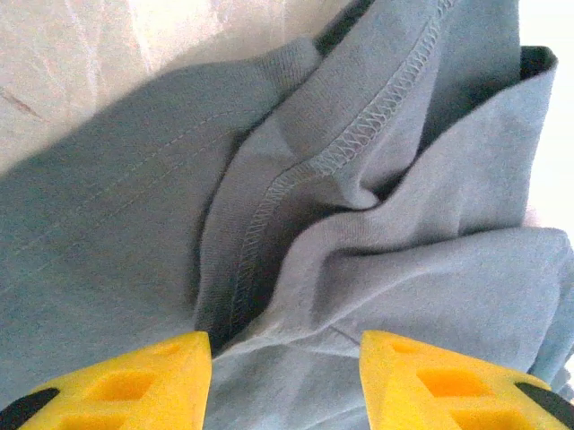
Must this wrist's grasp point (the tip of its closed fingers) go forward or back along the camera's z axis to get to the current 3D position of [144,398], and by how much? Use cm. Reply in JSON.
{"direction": "back", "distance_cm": 3.2}

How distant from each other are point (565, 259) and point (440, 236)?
0.384 ft

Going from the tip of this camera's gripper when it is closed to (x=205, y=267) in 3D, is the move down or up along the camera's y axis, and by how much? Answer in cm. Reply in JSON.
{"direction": "up", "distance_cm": 2.0}

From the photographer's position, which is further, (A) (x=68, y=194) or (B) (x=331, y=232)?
(B) (x=331, y=232)

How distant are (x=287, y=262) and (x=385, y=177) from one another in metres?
0.04

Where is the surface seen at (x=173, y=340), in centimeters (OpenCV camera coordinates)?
(-2.6, 3.0, 8.3)

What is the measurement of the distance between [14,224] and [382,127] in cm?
8.9

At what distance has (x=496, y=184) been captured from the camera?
0.15 m

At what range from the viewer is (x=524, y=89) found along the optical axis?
0.12 meters

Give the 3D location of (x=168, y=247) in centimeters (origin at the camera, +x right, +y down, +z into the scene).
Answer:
(-3.3, 0.9, 10.1)

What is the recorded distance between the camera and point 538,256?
178 millimetres

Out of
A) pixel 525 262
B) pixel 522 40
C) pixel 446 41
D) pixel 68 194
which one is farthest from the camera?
pixel 525 262

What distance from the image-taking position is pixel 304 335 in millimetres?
115

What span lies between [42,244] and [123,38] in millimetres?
52

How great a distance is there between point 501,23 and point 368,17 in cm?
6.7

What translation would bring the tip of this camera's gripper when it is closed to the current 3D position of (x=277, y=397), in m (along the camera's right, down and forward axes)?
(-0.002, 0.034, 0.040)

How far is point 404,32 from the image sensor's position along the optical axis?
8.2cm

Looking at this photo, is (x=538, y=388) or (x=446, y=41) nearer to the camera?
(x=538, y=388)

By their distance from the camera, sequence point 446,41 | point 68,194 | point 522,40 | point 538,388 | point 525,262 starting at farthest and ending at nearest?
point 525,262
point 522,40
point 446,41
point 68,194
point 538,388

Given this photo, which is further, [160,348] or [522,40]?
[522,40]

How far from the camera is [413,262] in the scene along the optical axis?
0.13 metres

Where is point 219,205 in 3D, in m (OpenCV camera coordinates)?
(-0.018, -0.003, 0.102)

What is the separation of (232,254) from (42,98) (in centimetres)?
6.3

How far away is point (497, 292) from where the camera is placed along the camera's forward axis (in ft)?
0.56

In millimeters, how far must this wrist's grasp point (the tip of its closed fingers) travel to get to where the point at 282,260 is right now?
31

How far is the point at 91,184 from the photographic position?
84 millimetres

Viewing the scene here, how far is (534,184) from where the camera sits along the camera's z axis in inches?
7.64
